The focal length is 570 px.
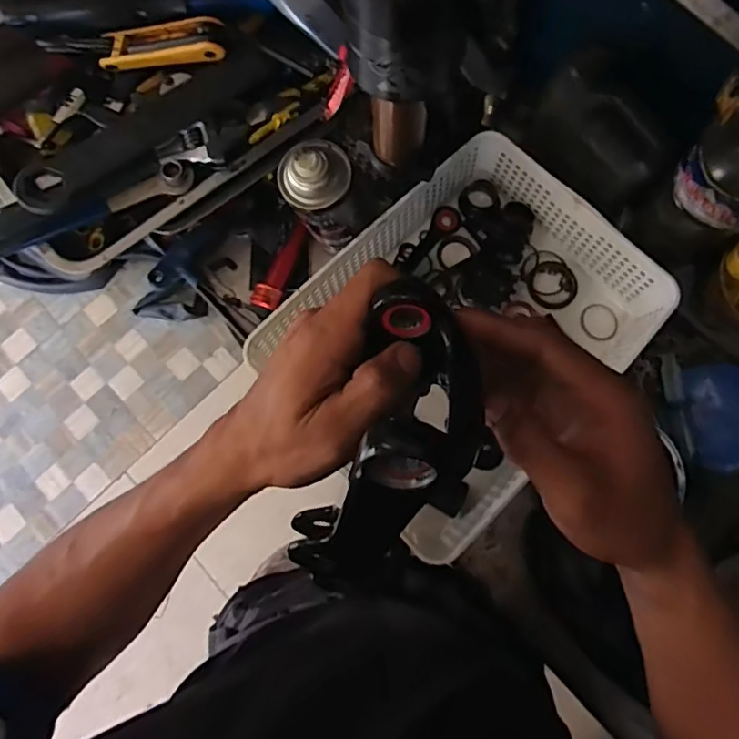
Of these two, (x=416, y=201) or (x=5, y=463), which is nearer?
(x=416, y=201)

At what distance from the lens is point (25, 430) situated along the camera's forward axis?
1.481 m

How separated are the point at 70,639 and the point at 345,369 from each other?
0.231 meters

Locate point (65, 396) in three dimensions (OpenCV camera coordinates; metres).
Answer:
(-0.750, 0.045, 1.487)

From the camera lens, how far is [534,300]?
576 millimetres

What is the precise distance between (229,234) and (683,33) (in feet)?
1.512

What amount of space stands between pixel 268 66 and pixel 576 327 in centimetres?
41.3

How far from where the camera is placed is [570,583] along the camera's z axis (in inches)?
21.83

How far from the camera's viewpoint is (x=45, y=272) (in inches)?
59.53

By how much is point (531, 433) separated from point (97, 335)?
4.753ft

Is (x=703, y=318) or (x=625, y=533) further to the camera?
(x=703, y=318)

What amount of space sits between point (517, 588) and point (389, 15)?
51.1 centimetres

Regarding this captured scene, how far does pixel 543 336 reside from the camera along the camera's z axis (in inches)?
10.85

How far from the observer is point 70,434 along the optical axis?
1493 mm

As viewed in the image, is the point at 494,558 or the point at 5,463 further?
the point at 5,463

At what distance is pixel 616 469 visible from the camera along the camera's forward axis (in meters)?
0.272

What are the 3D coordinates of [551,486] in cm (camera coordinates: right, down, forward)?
(8.3, 4.9, 26.9)

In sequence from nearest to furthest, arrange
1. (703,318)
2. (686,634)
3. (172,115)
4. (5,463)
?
(686,634), (172,115), (703,318), (5,463)

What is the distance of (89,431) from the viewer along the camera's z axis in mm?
1501

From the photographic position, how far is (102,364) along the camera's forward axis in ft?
4.907

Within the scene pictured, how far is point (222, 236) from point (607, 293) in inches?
16.19

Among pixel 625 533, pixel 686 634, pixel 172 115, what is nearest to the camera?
pixel 625 533

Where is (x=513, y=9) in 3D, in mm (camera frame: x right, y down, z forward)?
(140, -349, 497)
